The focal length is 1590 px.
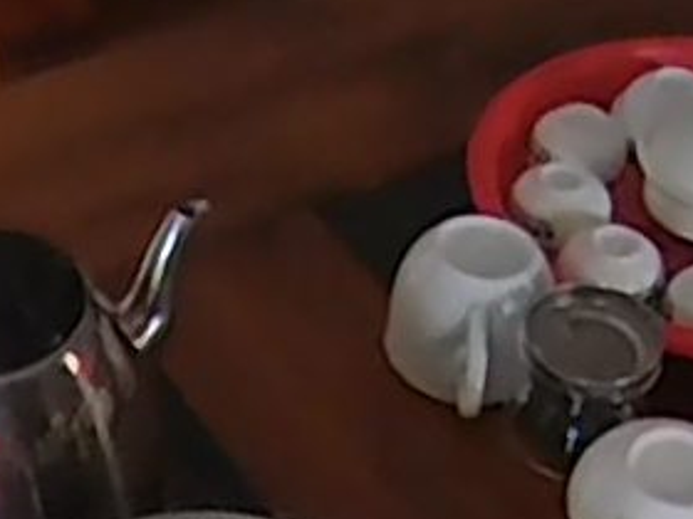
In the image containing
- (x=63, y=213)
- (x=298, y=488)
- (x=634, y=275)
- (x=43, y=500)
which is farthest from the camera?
(x=63, y=213)

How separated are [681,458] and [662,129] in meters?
0.23

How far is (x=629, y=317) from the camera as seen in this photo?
2.316ft

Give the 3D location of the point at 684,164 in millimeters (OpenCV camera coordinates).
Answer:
(168, -48, 804)

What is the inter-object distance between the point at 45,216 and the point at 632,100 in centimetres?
33.0

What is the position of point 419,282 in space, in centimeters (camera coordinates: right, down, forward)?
(3.3, 1.1, 73.3)

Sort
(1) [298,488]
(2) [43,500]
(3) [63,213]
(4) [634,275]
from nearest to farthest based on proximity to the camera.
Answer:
(2) [43,500]
(1) [298,488]
(4) [634,275]
(3) [63,213]

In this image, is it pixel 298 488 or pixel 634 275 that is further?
pixel 634 275

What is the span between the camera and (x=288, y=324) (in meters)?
0.77

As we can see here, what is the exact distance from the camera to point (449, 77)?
908 millimetres

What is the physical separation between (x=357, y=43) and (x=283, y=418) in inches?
10.68

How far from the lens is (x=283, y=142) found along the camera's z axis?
0.90m

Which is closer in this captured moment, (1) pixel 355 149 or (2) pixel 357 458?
(2) pixel 357 458

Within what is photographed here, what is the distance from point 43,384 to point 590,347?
9.98 inches

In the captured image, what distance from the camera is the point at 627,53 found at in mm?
916

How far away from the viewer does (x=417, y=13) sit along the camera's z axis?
3.457 feet

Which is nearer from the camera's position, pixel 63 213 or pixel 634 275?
pixel 634 275

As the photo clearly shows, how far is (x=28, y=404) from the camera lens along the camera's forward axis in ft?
1.95

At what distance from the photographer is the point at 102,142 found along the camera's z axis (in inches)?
34.86

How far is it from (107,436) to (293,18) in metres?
0.37

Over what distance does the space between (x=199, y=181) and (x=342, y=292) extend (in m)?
0.15

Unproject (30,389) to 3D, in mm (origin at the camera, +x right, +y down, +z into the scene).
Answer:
(-119, 49, 593)

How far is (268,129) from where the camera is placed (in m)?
0.90
